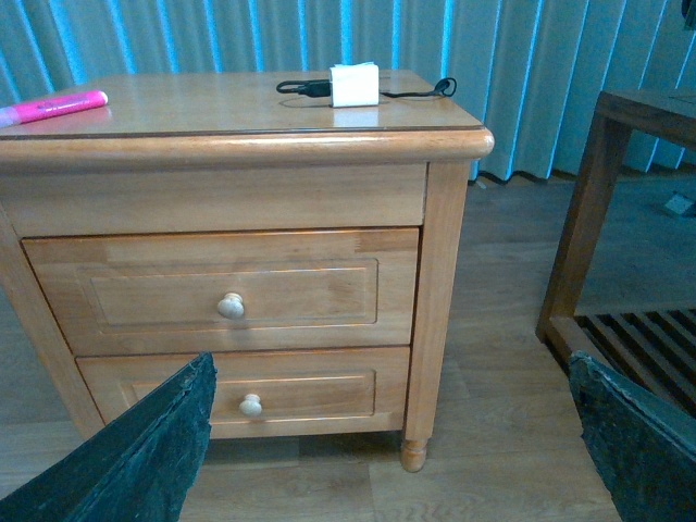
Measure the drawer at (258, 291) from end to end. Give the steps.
Real span ≈ 36.4 cm
Edges: (47, 297), (414, 287)
Apparent span = √((414 - 47)² + (297 - 287)²) = 367 px
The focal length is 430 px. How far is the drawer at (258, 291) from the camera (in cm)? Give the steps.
Distance from the camera = focal length · real span / apparent span = 430 · 36.4 / 367 = 42.6 cm
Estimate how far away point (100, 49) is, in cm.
126.3
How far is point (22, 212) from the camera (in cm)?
37.5
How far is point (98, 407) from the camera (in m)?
0.511
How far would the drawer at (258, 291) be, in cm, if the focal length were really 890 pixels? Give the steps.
Distance from the camera = focal length · real span / apparent span = 890 · 36.4 / 367 = 88.3 cm
